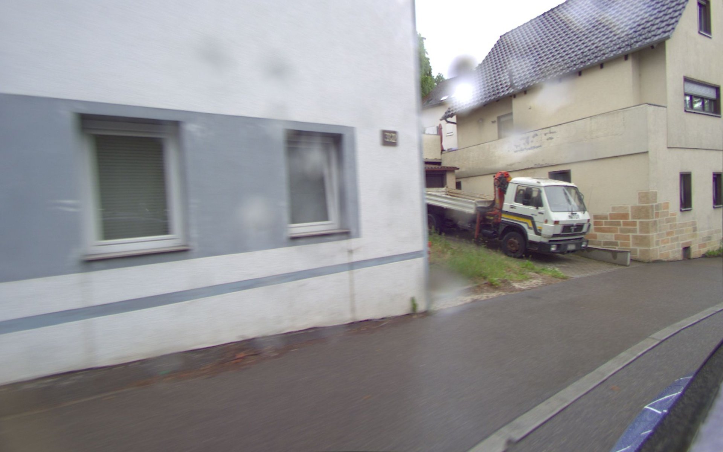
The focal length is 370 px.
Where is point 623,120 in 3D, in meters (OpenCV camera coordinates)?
(8.40, -3.07, 11.78)

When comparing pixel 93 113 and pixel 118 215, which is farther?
pixel 118 215

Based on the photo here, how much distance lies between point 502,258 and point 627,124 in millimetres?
6286

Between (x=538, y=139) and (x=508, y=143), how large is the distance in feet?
4.43

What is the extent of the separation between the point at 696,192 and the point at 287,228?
1483 cm

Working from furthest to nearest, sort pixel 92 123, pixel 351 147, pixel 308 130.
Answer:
pixel 351 147
pixel 308 130
pixel 92 123

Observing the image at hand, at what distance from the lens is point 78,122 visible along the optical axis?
3314mm

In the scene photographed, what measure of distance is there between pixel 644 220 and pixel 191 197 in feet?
43.1

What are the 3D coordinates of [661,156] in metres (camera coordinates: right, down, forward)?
(9.44, -1.96, 11.57)

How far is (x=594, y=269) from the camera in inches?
377

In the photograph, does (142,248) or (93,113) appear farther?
(142,248)

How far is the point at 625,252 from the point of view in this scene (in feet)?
35.3

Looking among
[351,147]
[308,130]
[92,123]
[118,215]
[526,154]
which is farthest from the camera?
[526,154]

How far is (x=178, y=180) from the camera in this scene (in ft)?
12.8

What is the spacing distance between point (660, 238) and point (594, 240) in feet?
5.93

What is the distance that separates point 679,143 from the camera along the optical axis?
12059 millimetres

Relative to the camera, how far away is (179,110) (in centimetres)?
366

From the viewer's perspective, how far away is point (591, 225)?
12938 millimetres

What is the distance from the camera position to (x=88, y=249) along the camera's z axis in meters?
3.37

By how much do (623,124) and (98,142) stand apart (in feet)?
45.2

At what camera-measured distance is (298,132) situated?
4703mm

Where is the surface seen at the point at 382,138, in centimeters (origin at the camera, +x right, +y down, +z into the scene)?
(36, -112, 524)

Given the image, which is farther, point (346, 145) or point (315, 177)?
point (315, 177)
